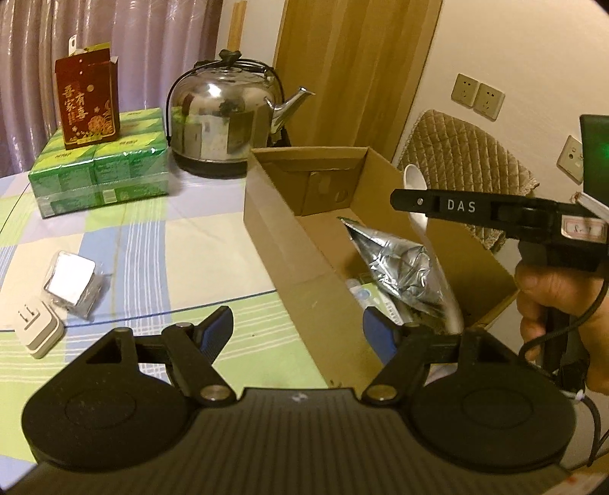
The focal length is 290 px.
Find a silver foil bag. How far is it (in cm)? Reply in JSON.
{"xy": [398, 263], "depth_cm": 30.2}
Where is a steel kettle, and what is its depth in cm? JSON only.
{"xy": [227, 105], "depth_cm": 46.9}
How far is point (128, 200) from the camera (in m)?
0.43
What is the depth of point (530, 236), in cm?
10.8
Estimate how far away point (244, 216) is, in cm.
43.2
